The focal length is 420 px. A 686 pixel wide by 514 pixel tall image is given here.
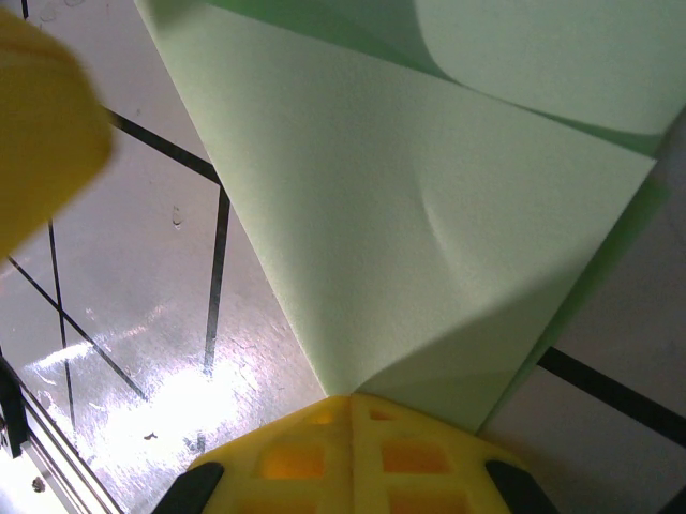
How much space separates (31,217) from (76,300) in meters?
0.136

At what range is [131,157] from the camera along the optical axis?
0.120m

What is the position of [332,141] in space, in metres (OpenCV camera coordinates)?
(-0.002, -0.022, 0.077)

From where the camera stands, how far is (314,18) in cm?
7.3

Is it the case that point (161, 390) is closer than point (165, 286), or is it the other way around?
point (165, 286)

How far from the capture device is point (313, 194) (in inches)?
3.26

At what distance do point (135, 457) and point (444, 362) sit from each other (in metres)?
0.166

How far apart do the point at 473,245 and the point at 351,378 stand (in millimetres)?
42

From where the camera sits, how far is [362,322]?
84mm

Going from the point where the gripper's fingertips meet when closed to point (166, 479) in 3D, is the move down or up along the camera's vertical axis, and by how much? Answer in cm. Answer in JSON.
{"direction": "down", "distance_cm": 5.3}

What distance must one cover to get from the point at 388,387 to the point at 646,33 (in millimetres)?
69

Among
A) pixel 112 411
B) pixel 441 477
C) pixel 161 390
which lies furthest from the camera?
pixel 112 411

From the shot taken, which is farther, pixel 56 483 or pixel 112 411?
pixel 56 483

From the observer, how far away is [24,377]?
0.853 feet

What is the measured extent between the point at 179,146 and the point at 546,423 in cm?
9.9

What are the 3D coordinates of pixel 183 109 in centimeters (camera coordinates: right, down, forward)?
(-3.8, -3.6, 10.0)

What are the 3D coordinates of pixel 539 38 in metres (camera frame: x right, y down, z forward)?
(0.026, -0.029, 0.054)

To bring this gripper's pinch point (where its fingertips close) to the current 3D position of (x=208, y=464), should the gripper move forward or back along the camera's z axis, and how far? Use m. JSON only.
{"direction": "back", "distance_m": 0.029}

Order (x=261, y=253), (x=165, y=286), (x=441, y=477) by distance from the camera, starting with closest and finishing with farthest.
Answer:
(x=441, y=477)
(x=261, y=253)
(x=165, y=286)

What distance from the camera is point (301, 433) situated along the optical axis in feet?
0.240

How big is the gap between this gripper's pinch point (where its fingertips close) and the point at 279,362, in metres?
0.023

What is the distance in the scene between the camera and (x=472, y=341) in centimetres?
7.1

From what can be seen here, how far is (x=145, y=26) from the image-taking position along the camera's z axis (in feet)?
0.330

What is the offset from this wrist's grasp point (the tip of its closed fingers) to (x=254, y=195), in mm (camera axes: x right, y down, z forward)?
(-21, -49, 0)

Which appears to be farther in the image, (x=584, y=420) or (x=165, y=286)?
(x=165, y=286)

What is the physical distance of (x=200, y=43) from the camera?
0.298 feet

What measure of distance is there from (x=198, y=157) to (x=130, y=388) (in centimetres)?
10.9
